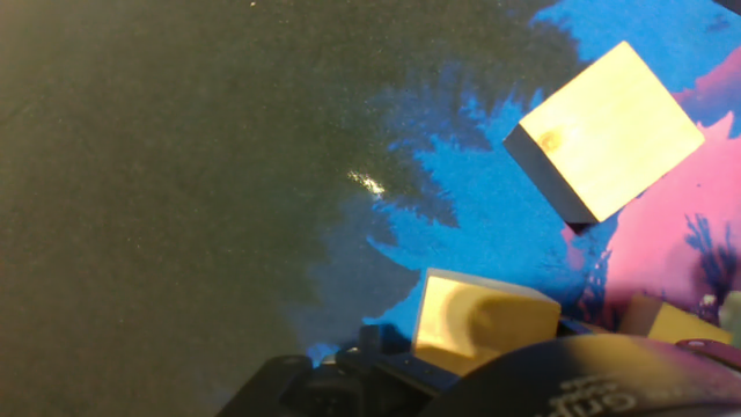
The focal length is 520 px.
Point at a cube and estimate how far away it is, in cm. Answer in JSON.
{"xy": [606, 137], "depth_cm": 19.9}
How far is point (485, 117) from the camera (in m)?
0.25
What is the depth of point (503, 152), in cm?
24.9
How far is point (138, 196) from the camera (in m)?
0.26
